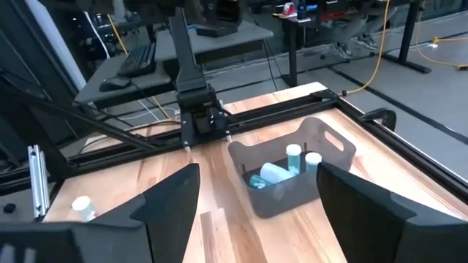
Scanning this photo from top to bottom, which do you reach first, the white lid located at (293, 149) or the white cap located at (82, 201)? Answer in JSON.
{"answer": "the white lid"}

In pixel coordinates where y counts downward from the top row, which of the white lid or the white cap located at (82, 201) has the larger y value? Answer in JSON.
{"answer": "the white cap"}

Which edge of the image, left or right, is the gripper closer to than the white lid is? Answer in JSON.
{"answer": "left"}

If a robot asked for the rightmost of the white lid and the white cap located at (82, 201) picked the white lid, did it make a mistake? Answer in JSON.
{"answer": "no"}

